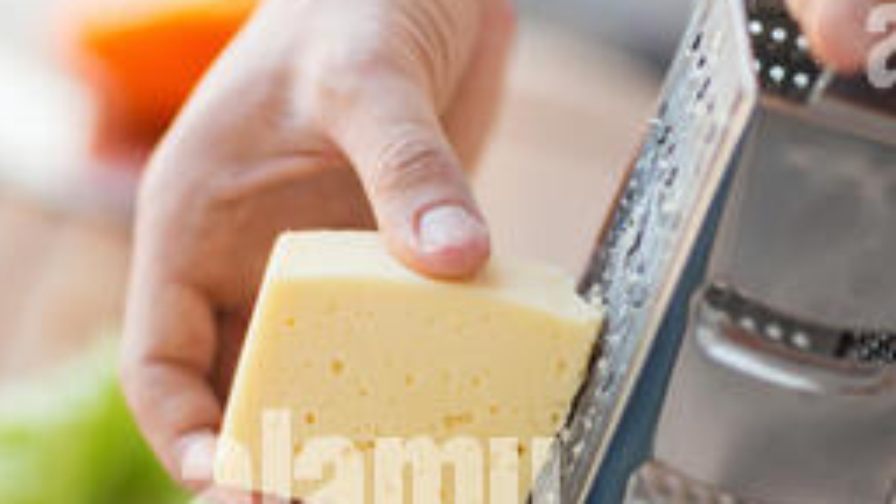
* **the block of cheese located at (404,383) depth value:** 69.6 cm.
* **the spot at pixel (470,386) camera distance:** 69.7 cm.
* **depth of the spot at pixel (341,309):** 69.2 cm.
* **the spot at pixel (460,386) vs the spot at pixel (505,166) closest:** The spot at pixel (460,386).
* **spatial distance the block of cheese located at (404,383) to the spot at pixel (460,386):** 1.2 cm.
